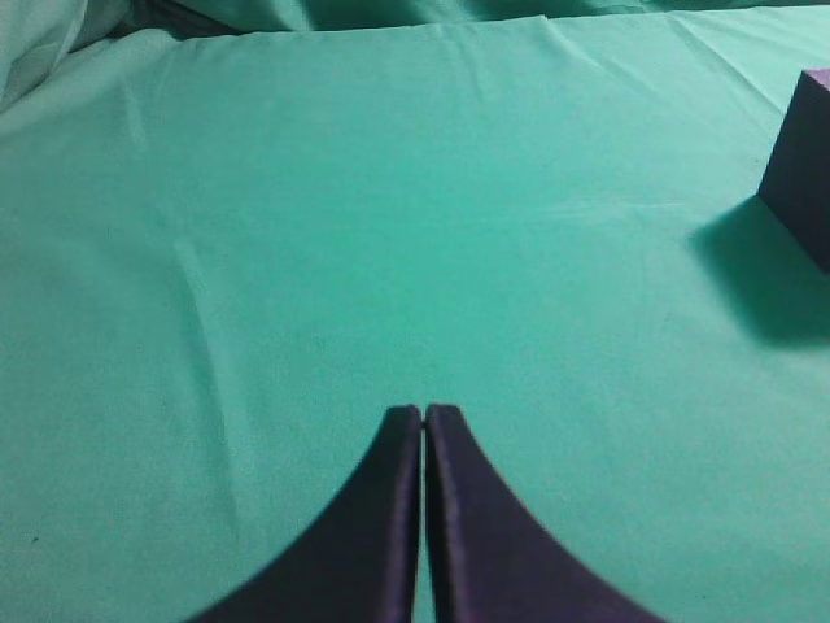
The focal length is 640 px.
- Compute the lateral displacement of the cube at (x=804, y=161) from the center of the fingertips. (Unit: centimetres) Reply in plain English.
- Something like 21 cm right.
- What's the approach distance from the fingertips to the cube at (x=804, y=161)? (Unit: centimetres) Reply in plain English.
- Roughly 25 cm ahead of the tips.
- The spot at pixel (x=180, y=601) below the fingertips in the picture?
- Yes.
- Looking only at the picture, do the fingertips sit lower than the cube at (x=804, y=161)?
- Yes.
